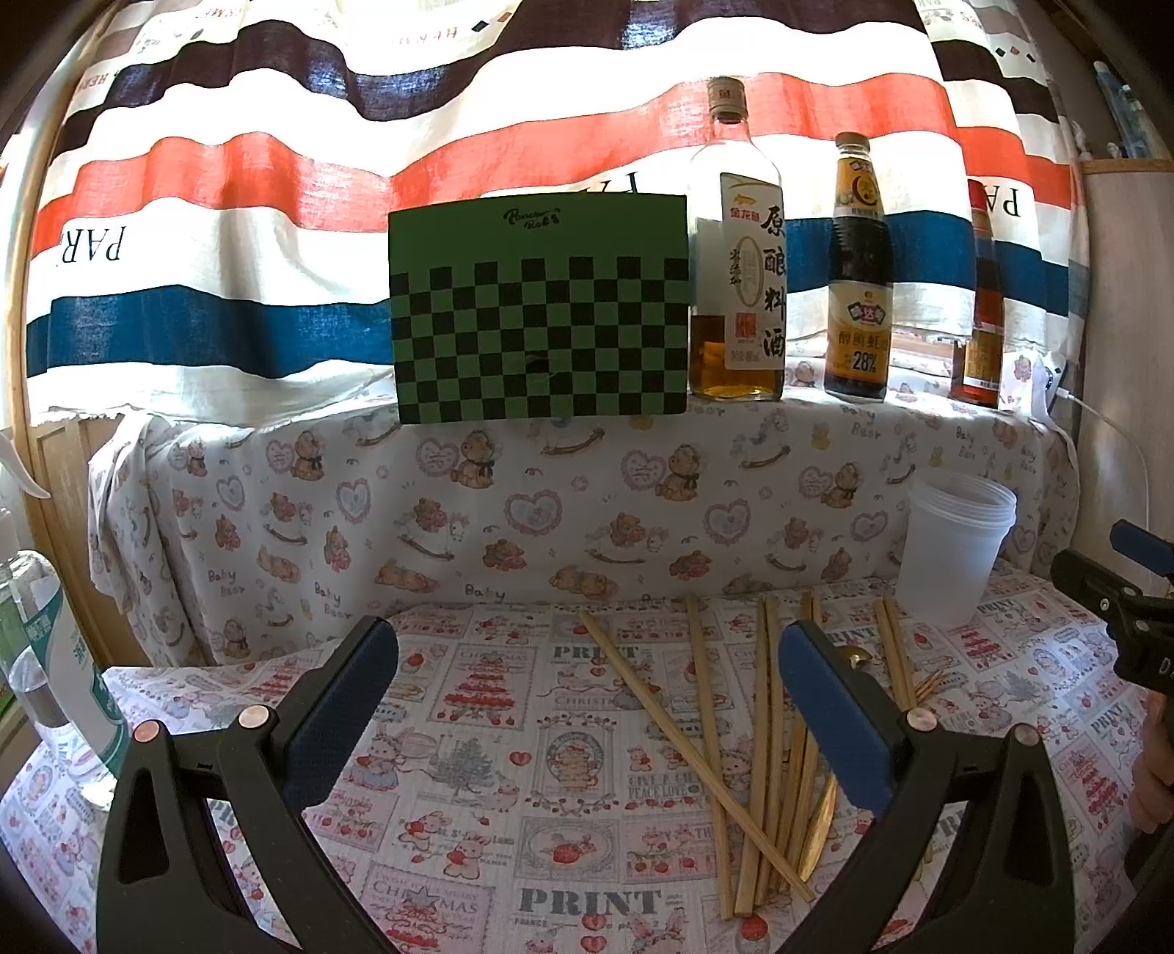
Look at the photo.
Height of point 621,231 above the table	9.9 in.
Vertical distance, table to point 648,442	4.8 in.
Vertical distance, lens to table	7.3 in.
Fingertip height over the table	4.4 in.
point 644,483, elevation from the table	3.8 in.
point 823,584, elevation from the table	0.0 in.
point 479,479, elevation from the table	4.0 in.
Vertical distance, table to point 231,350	8.3 in.
